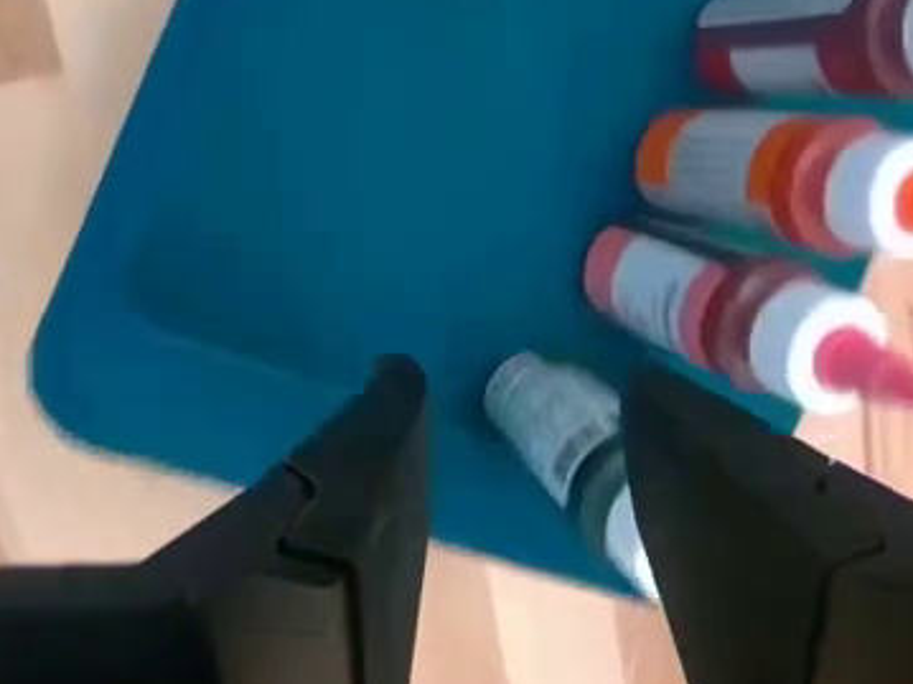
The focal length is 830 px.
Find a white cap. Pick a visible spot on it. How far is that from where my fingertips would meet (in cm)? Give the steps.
Where the fingertips would meet: pixel (529, 388), depth ≈ 10.9 cm
White cap: pixel (883, 156), depth ≈ 18.2 cm
Ahead = object depth − fingertip depth = 18.2 − 10.9 = 7.3 cm
Right of the fingertips ≈ 8.6 cm
Down from the fingertips ≈ -3.9 cm
Straight-line distance = √(ahead² + right² + down²) = √(7.3² + 8.6² + (-3.9)²) = 11.9 cm
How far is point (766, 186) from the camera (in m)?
0.21
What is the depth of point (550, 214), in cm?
26.6
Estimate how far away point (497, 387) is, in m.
0.26
